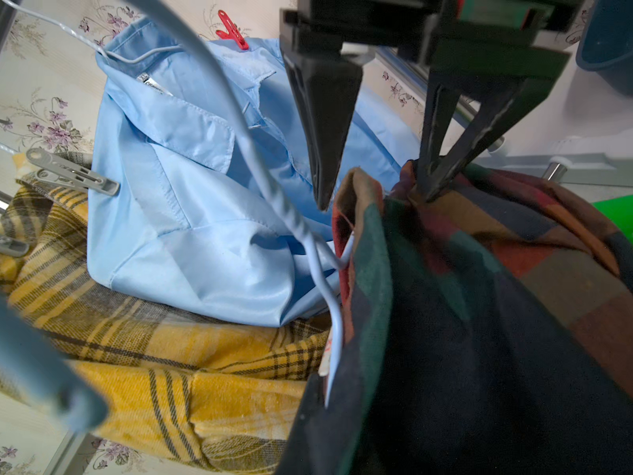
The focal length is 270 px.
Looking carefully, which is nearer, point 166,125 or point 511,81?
point 511,81

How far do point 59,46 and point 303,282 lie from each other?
679 mm

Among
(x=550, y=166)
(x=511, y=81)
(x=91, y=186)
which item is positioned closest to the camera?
(x=511, y=81)

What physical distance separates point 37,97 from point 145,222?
0.558 m

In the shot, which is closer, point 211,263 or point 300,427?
point 300,427

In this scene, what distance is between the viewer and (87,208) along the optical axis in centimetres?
23.3

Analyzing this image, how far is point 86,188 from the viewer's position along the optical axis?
0.749 ft

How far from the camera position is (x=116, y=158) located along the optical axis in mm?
237

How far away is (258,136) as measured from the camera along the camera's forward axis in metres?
0.291

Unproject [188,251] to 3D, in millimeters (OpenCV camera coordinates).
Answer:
(-101, 10, 217)

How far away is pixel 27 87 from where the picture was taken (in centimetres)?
52.6

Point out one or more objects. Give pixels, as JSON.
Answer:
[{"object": "check shirt", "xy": [489, 329]}]

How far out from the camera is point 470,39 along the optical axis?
0.265ft

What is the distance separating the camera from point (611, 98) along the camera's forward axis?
0.289 meters

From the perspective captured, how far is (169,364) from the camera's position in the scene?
0.189 m

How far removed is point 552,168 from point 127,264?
1.365 ft

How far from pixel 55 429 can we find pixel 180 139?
2.109 feet

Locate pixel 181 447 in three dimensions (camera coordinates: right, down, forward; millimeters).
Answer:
(-82, 120, 169)
